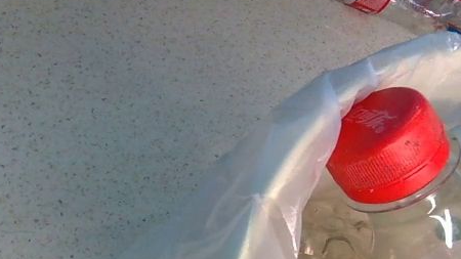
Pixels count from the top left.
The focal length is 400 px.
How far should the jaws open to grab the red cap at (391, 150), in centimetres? 2.9
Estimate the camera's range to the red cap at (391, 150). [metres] 0.094
